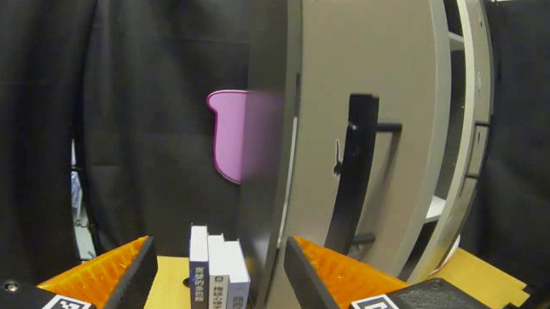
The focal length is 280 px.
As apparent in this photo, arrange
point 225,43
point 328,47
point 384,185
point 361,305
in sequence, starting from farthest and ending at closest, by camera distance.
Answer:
point 225,43 > point 328,47 > point 384,185 > point 361,305

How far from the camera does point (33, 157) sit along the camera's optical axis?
14.48 inches

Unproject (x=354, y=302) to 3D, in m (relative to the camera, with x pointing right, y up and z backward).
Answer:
(0.031, -0.061, -0.083)

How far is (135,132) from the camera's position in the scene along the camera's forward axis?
649 mm

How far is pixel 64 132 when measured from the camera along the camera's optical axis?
0.474 metres

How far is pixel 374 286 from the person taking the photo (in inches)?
3.93

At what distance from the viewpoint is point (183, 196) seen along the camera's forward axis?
29.68 inches

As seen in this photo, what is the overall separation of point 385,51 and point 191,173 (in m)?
0.656

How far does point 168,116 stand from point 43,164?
1.170ft

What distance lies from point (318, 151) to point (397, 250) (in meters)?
0.181

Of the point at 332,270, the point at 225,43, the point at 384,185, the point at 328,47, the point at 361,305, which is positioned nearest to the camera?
the point at 361,305

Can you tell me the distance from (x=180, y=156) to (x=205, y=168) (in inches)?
3.21

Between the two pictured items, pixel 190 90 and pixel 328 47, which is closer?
pixel 328 47

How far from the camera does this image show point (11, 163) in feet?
0.983

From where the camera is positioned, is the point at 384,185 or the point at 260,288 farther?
the point at 260,288

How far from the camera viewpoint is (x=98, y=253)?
67.4 cm

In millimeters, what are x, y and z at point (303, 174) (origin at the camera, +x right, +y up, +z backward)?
(40, -31, -369)

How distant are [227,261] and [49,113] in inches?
19.92

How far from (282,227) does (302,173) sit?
0.127 metres

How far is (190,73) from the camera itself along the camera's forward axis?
2.143 feet

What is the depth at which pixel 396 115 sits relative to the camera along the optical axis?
18.3 centimetres

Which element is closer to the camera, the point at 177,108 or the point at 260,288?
the point at 260,288

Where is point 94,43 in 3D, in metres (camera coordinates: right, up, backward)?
(-0.440, 0.307, -0.511)
